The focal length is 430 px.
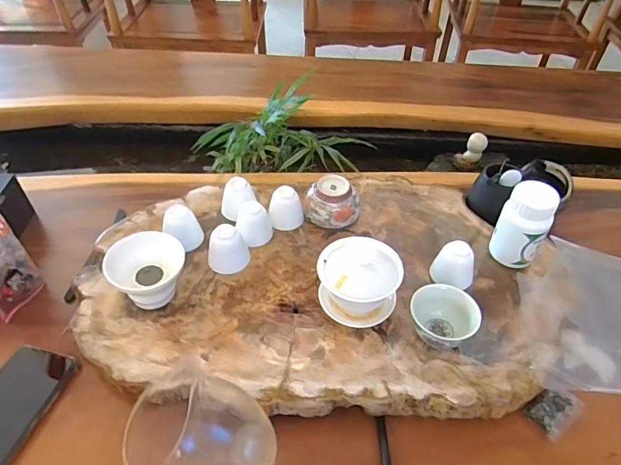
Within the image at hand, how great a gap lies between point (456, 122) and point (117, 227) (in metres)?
0.69

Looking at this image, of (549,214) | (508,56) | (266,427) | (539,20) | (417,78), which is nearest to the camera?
(266,427)

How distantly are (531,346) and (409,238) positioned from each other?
204 millimetres

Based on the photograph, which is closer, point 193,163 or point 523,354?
point 523,354

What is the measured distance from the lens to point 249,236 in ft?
1.88

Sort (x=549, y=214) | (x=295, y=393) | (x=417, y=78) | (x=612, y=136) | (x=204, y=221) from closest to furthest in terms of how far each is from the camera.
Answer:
(x=295, y=393) < (x=549, y=214) < (x=204, y=221) < (x=612, y=136) < (x=417, y=78)

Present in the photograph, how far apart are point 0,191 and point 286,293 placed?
1.383 feet

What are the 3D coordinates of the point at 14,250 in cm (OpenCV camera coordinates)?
(-36.3, 2.2, 54.1)

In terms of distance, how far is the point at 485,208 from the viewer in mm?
621

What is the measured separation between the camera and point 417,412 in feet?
1.45

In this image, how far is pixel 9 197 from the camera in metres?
0.62

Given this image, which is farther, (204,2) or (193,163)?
(204,2)

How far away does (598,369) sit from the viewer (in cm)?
48.8

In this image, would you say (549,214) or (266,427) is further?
(549,214)

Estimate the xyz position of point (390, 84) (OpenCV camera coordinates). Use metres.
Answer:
(0.193, -0.354, 1.036)

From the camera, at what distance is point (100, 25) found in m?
1.84

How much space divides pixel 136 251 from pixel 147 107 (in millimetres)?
507

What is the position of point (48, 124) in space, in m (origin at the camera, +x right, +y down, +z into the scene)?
(-0.555, -0.230, 0.934)

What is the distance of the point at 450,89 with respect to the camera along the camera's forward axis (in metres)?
1.01

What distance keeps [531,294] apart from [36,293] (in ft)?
2.07

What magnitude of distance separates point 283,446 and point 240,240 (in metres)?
0.24

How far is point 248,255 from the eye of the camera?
1.861 feet

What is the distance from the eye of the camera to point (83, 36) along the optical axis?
1.78m
